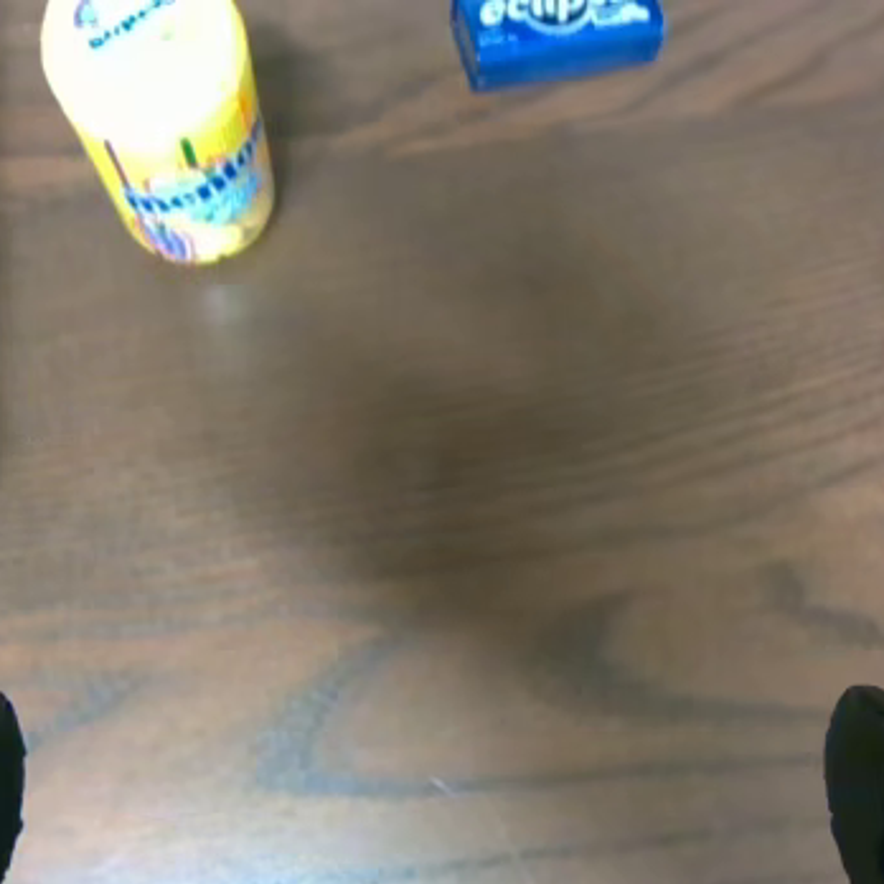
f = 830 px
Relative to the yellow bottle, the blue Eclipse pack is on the right in the image.
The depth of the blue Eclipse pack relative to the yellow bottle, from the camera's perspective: farther.
